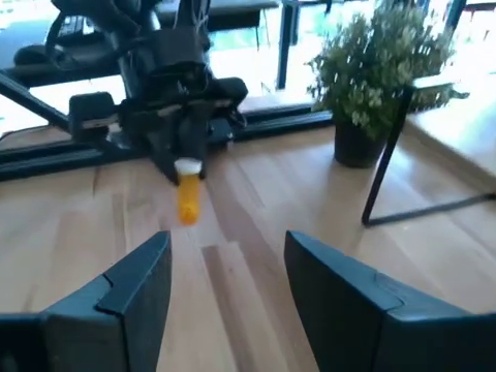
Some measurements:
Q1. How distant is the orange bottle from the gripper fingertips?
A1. 219 millimeters

